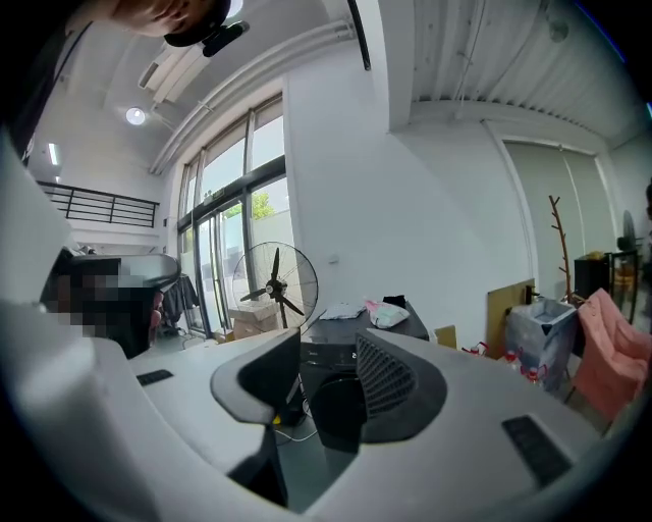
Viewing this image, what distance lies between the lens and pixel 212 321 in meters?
2.681

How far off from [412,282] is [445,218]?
2.074ft

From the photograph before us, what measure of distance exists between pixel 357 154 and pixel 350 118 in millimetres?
507

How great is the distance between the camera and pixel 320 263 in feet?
4.907

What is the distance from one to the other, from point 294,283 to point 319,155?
139.4 centimetres

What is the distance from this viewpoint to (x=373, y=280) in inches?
52.47

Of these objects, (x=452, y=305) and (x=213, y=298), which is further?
(x=213, y=298)

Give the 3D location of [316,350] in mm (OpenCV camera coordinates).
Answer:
(-50, 421, 626)

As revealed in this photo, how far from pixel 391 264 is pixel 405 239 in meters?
0.253

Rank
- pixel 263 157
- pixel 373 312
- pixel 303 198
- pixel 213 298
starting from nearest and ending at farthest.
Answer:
1. pixel 373 312
2. pixel 303 198
3. pixel 263 157
4. pixel 213 298

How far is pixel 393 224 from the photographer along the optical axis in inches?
49.77

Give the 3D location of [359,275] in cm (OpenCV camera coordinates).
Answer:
(28.8, 17.6, 137.4)

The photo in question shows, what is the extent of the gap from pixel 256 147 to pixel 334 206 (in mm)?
2136

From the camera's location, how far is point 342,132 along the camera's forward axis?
4.545 ft

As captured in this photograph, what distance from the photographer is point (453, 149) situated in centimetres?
103.0

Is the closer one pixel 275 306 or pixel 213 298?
pixel 275 306

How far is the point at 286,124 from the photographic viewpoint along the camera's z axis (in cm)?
162.8

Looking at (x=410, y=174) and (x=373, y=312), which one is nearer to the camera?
(x=373, y=312)

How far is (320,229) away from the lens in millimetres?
1492

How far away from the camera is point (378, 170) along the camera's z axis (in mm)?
1289

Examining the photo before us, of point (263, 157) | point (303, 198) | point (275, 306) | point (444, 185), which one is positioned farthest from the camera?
point (263, 157)

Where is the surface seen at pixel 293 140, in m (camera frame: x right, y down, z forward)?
(-0.409, -1.417, 1.588)

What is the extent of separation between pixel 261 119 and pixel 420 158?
297.3cm
